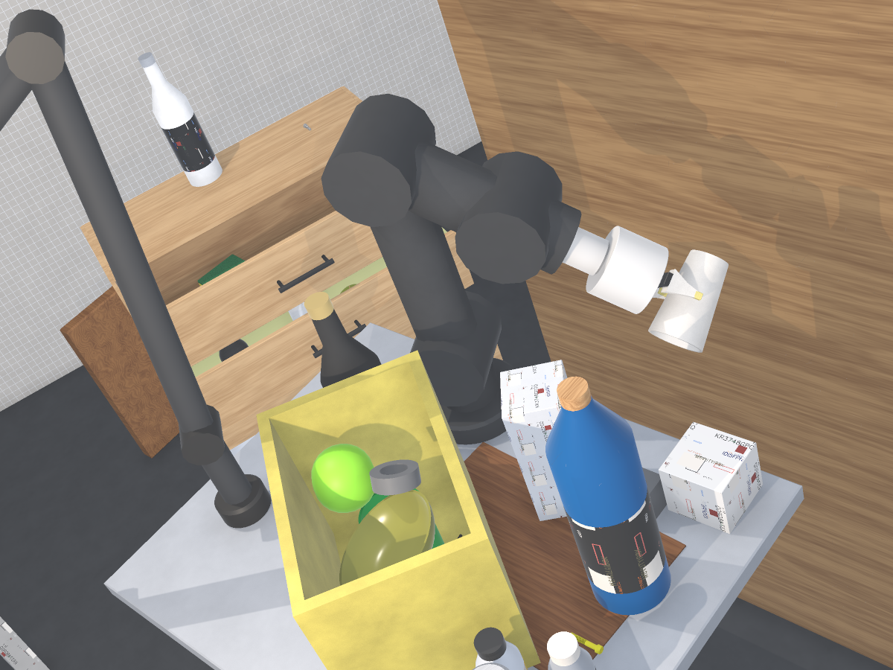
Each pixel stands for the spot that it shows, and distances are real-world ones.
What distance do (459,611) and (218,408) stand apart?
1.290 meters

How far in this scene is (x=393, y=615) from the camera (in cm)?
113.4

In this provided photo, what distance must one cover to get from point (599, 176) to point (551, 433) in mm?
690

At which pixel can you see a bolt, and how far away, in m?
[589, 644], 1.232 m

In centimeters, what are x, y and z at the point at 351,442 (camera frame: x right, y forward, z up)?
(-11.3, 137.3, -12.8)

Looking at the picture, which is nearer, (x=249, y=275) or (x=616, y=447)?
(x=616, y=447)

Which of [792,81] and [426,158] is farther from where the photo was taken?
[792,81]

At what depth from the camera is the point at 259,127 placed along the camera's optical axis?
135.79 inches

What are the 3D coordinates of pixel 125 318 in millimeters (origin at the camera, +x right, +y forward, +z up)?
(-821, 2954, 43)

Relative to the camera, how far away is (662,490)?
1.329 m

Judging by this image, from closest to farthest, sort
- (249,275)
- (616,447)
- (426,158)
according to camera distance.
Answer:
1. (616,447)
2. (426,158)
3. (249,275)

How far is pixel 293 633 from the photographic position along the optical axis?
1.367m

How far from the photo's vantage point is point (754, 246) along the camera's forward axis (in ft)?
5.284

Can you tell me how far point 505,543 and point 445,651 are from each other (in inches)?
8.34

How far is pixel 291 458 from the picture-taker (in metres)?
1.361

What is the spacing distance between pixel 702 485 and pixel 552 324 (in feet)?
2.778

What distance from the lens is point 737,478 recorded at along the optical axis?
127.0cm

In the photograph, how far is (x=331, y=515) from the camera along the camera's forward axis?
1.437m
